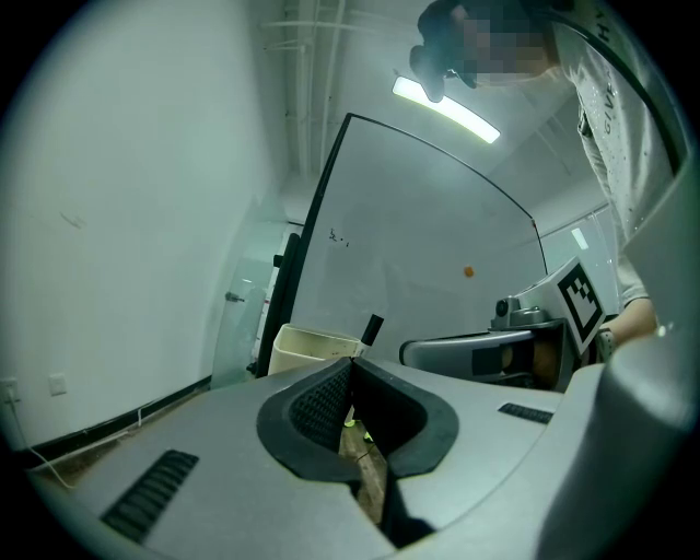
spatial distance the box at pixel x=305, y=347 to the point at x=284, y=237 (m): 2.81
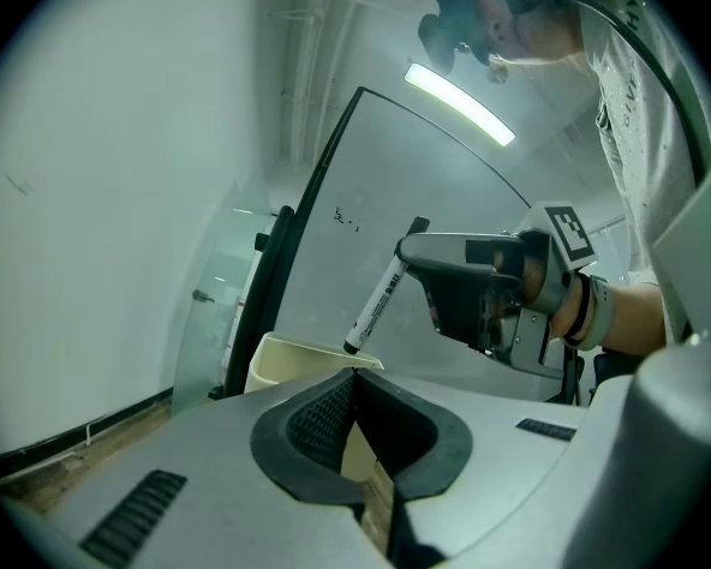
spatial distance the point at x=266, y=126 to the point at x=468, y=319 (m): 2.95
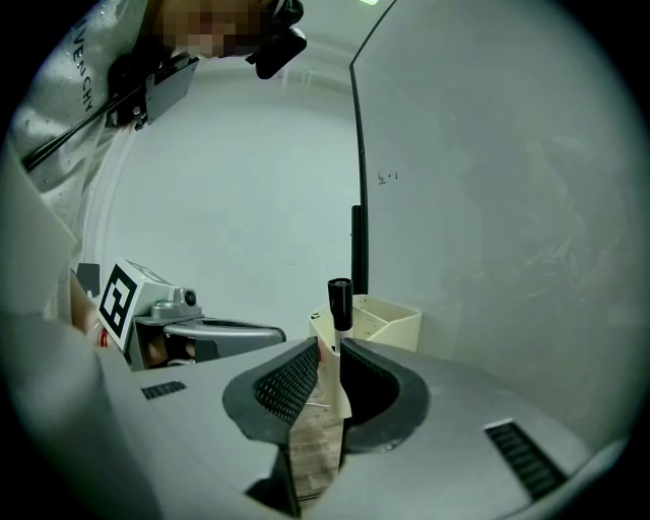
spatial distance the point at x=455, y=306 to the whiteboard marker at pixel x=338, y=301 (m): 0.12
